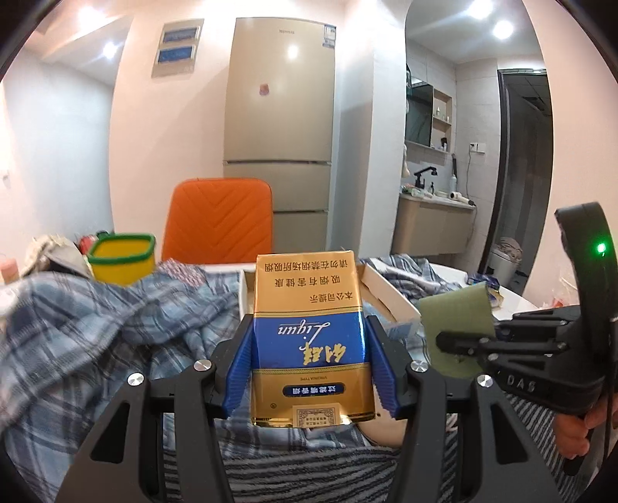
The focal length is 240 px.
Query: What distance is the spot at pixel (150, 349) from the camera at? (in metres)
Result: About 0.222 m.
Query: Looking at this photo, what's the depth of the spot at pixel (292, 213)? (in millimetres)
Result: It's 1143 mm away.
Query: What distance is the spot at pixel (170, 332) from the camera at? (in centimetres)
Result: 23.5 cm or so.
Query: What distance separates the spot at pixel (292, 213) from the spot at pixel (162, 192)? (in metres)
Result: Roughly 0.958 m.
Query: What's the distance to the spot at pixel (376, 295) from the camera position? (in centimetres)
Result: I'd estimate 41.7 cm.
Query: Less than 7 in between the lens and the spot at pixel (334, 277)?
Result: yes
